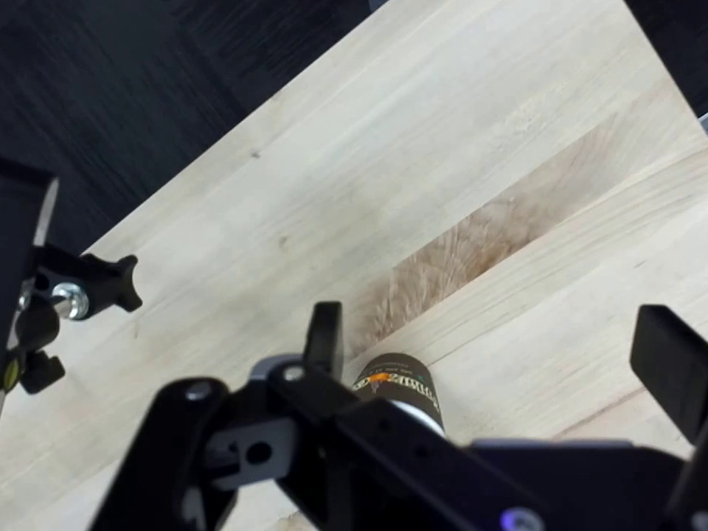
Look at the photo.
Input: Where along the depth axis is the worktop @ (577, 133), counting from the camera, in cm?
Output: 36.6
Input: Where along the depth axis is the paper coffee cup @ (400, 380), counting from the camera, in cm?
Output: 36.0
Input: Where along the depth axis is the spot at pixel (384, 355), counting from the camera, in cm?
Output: 42.1
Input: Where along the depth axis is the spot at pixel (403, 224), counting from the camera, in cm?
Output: 40.0
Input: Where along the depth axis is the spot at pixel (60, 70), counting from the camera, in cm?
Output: 136.5
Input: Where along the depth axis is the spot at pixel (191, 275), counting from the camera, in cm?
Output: 43.6
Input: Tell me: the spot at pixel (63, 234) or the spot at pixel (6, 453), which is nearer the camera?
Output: spot at pixel (6, 453)
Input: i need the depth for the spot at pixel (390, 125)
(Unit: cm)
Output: 38.6
